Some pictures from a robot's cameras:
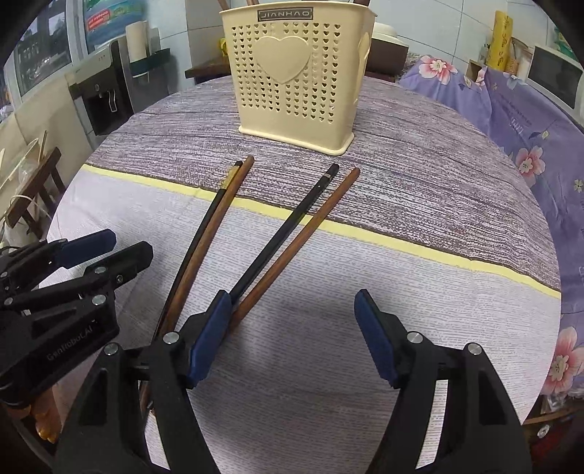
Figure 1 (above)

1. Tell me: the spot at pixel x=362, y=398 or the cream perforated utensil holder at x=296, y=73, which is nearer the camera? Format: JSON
{"answer": "spot at pixel x=362, y=398"}
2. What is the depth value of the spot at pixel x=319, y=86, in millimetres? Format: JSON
{"answer_mm": 168}
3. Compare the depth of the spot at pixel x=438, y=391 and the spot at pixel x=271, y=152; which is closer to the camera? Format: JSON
{"answer": "spot at pixel x=438, y=391"}
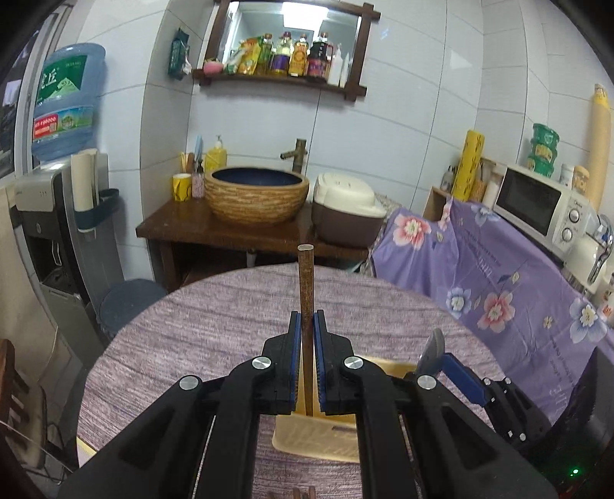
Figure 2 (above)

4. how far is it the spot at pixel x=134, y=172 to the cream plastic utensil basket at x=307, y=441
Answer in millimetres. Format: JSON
{"answer_mm": 857}
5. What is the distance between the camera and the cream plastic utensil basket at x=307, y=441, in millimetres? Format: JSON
{"answer_mm": 183}
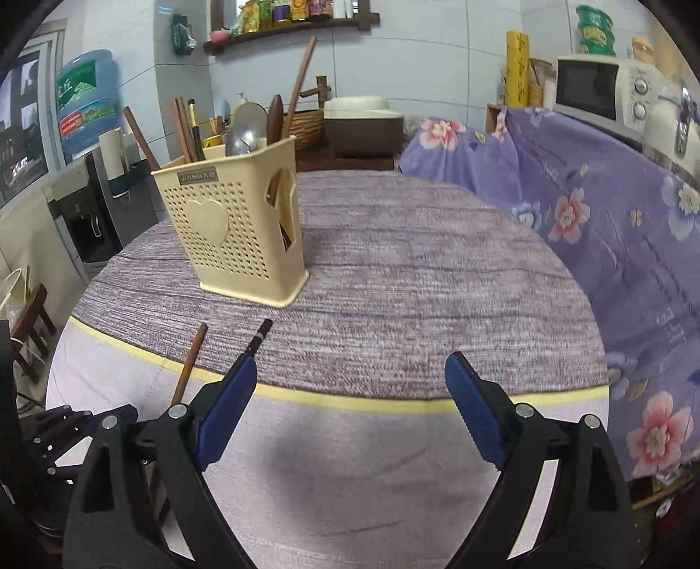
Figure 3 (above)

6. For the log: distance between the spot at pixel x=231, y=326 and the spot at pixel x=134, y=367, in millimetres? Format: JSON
{"answer_mm": 126}
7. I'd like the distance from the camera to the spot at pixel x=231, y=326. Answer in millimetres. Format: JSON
{"answer_mm": 250}
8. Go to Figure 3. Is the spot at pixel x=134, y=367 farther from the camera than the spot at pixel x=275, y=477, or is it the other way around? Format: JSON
{"answer": "spot at pixel x=134, y=367"}
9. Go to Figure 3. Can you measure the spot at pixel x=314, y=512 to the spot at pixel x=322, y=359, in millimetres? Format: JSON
{"answer_mm": 126}
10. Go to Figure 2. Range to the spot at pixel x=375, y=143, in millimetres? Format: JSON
{"answer_mm": 1002}
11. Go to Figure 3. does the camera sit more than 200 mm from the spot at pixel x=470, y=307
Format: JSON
{"answer": true}
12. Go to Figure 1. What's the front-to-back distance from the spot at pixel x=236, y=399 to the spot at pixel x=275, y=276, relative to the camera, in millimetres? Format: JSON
{"answer_mm": 44}
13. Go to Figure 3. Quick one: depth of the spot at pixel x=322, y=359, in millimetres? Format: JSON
{"answer_mm": 218}
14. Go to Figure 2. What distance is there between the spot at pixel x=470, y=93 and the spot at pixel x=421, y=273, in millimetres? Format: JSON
{"answer_mm": 1111}
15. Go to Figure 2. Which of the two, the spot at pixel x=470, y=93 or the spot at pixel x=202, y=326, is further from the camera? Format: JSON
{"answer": "spot at pixel x=470, y=93"}
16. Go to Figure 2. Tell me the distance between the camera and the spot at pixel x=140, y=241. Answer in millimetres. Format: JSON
{"answer_mm": 727}
